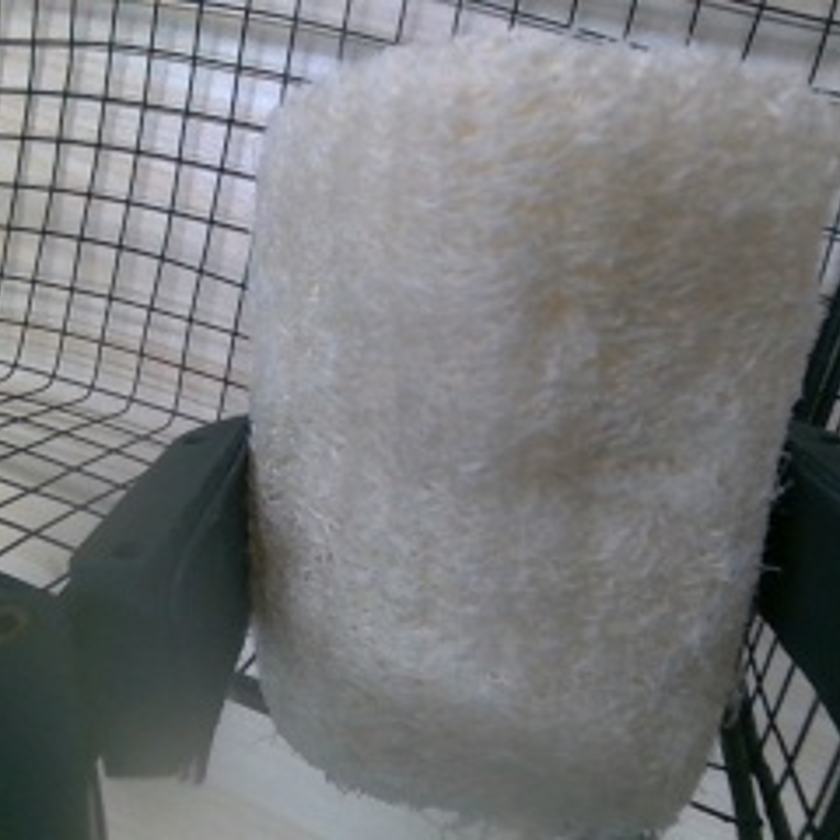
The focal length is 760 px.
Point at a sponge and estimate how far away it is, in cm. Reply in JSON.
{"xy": [544, 201], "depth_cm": 5.9}
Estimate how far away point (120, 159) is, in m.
0.201
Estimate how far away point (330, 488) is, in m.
0.073
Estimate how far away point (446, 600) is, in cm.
7.1
